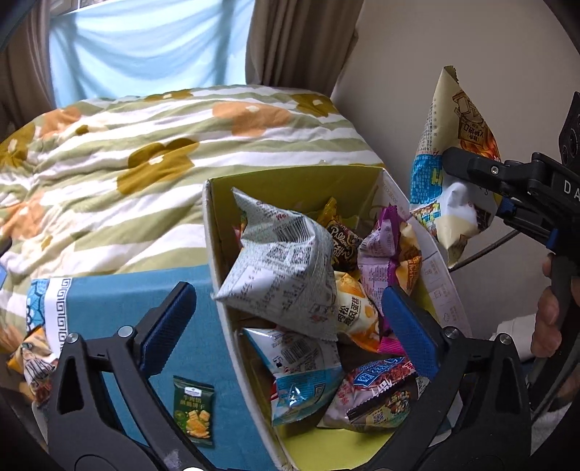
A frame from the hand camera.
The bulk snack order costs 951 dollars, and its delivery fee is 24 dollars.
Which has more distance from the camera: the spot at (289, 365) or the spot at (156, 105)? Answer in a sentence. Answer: I think the spot at (156, 105).
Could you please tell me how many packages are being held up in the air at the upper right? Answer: One
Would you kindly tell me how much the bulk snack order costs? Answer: The bulk snack order costs 951 dollars.
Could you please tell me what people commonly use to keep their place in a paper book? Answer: A bookmark
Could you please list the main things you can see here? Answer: Bed, box, snack bags, curtains, grippers
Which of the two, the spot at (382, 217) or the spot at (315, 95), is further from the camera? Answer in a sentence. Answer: The spot at (315, 95) is further.
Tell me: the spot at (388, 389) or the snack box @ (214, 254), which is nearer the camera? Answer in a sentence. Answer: The closer one is the spot at (388, 389).
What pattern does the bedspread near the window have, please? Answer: Wavy stripes and large flowers
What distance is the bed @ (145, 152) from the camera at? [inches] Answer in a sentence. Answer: The bed @ (145, 152) sits about 22.6 inches away.
